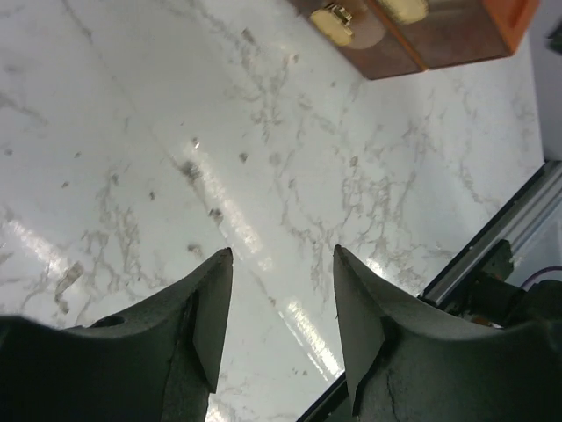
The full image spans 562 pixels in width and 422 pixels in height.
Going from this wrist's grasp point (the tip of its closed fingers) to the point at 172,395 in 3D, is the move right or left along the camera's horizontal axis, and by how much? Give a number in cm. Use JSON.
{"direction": "left", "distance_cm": 2.2}

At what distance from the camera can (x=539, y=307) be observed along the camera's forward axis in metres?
0.426

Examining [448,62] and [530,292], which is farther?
[530,292]

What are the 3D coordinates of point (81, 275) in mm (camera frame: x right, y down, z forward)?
(-157, 48, 262)

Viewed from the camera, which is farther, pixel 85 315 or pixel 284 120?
pixel 284 120

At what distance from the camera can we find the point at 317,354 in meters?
0.404

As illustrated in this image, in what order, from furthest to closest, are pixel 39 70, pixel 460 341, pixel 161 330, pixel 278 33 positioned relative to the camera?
pixel 278 33 > pixel 39 70 > pixel 161 330 > pixel 460 341

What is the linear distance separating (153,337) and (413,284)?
1.497 ft

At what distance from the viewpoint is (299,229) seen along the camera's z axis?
0.354 m

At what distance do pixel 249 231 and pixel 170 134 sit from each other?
0.366 ft

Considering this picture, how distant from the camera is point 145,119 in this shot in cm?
26.3

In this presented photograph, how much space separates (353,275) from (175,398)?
0.060 metres

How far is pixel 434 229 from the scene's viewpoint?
18.33 inches

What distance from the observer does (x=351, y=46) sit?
0.312 m

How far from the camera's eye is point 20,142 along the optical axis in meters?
0.228

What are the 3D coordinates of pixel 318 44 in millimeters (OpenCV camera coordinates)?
(30, -158, 323)

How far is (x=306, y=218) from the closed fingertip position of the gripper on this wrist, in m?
0.209

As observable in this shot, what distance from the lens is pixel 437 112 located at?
1.391ft

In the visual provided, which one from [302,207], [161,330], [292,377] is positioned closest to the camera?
[161,330]

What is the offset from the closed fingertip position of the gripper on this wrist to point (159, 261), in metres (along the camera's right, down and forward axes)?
(-0.105, 0.023, 0.140)

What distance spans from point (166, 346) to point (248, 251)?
0.262 metres

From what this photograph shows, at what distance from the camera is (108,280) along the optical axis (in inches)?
10.72

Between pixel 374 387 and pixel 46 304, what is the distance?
265 millimetres

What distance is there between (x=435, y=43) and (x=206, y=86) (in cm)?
18.1

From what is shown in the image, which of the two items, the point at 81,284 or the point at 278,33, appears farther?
the point at 278,33

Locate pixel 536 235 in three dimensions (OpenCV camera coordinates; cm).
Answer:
(44.6, 4.0, 60.6)

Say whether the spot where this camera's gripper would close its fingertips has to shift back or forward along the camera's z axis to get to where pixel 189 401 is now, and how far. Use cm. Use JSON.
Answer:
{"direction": "back", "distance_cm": 6.5}
